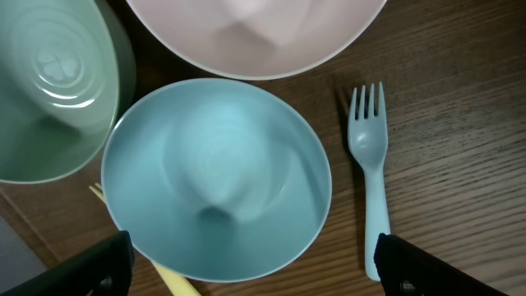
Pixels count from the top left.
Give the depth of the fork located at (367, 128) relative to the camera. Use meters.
0.169
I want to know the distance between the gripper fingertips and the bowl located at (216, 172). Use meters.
0.097
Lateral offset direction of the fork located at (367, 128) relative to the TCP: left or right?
right
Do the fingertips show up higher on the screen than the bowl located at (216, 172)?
no
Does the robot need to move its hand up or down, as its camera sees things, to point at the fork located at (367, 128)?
up
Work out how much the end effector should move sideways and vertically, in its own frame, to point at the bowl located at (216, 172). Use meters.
left by 0.031 / down by 0.022
